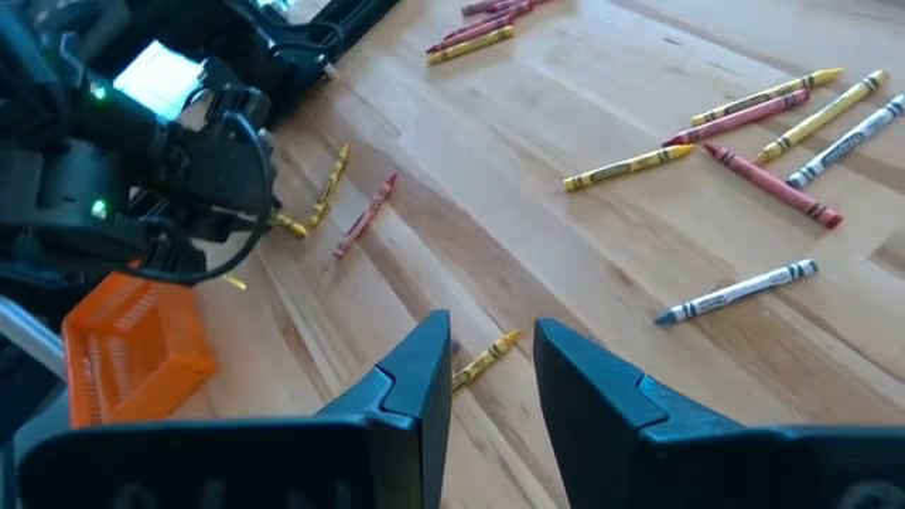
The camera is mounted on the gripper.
Operator: What's the depth to the red crayon at 743,167 (cm)? Tell me briefly.
Robot: Estimated at 29.4 centimeters.
Operator: move needed by the fingertips to reach the short yellow crayon at 818,78, gripper frame
In cm, please. Answer in a sentence.
Robot: The move is 22.3 centimeters to the right, 6.0 centimeters up and 22.4 centimeters forward.
Operator: The red crayon at 743,167 is the target. How far do I shift sideways and vertically to align (cm)? Answer in a sentence.
Robot: I'd say 17.1 centimeters to the right and 0.6 centimeters up.
